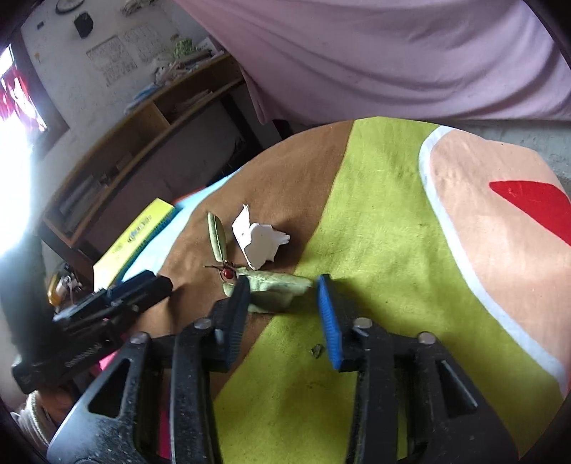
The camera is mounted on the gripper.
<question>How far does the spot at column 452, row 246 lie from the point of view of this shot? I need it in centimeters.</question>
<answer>8.9 centimeters</answer>
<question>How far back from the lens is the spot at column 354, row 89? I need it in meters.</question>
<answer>0.701 meters</answer>
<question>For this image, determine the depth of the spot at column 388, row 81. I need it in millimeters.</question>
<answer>606 millimeters</answer>
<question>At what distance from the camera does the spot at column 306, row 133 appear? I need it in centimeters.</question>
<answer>23.5 centimeters</answer>
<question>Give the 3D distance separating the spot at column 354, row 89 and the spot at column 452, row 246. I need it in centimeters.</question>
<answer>84.6 centimeters</answer>
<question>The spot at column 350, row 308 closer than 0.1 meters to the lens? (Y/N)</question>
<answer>Y</answer>
